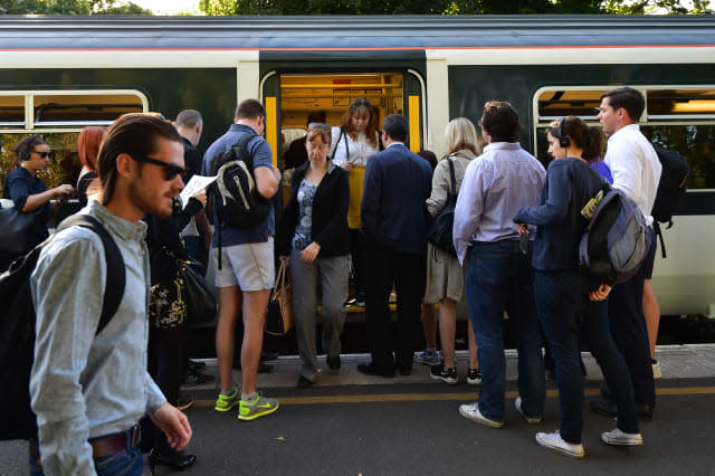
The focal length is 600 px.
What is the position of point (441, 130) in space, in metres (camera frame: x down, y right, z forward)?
(-1.00, 0.78, 5.60)

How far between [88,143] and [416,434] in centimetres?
258

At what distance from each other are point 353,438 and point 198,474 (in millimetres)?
960

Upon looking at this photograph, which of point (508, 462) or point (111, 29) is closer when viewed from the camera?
point (508, 462)

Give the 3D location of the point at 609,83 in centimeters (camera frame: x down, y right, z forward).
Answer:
(-145, 236, 564)

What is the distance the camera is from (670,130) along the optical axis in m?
5.67

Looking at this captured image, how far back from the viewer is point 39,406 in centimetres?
134

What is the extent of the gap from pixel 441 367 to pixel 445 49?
9.62 ft

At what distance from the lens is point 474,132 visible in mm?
4844

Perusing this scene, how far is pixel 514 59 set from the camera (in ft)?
18.5

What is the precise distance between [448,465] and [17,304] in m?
2.64

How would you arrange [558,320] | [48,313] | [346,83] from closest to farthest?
[48,313] < [558,320] < [346,83]

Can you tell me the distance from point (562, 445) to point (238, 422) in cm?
205

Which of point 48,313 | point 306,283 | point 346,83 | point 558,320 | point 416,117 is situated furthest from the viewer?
point 346,83

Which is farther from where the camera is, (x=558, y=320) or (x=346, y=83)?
(x=346, y=83)

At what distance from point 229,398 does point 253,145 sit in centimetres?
175

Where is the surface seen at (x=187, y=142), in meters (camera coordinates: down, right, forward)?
(-0.70, -1.25, 4.40)

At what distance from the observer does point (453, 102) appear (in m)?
5.62

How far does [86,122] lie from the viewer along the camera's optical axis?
5.35m

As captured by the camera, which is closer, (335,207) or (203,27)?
(335,207)

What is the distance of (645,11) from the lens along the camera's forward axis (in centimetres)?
1684

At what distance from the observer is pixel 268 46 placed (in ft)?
18.3

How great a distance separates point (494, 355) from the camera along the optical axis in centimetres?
383
